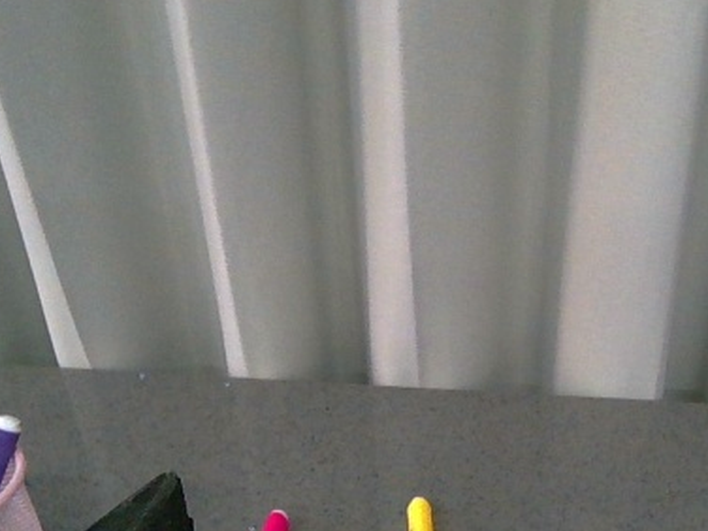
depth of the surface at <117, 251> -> 67.8 centimetres
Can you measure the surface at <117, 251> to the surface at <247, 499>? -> 26.8 centimetres
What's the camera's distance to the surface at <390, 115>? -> 54.0 centimetres
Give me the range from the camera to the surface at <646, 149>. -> 52.0 centimetres
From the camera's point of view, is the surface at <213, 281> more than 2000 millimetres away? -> no
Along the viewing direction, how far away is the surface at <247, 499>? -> 52.5 centimetres
